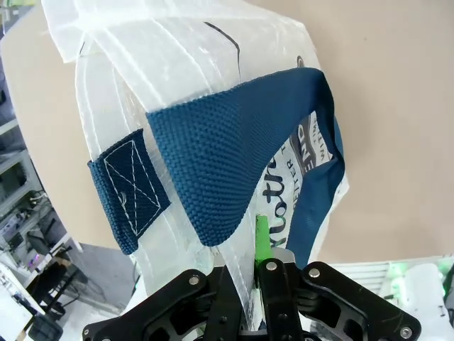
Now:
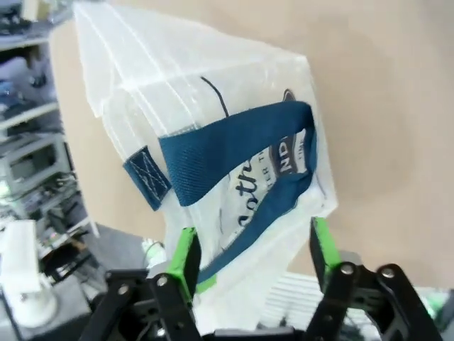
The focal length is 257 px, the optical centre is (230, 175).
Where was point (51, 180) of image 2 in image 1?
[24, 200]
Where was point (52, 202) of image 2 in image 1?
[29, 224]
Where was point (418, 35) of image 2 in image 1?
out of view
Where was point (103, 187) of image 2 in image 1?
[79, 203]
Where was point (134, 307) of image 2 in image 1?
on the gripper
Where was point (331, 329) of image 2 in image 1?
on the gripper
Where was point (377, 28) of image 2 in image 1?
out of view
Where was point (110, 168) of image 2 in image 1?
[84, 180]
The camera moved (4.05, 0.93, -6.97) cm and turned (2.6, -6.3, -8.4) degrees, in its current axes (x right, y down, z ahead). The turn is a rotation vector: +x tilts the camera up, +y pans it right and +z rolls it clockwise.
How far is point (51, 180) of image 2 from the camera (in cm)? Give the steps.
In image 1: (24, 200)
Lens distortion: too large to triangulate
Estimated depth: about 239.4 cm
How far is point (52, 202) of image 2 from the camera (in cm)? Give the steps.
In image 1: (29, 224)
Lens distortion: too large to triangulate
Estimated depth: about 234.5 cm
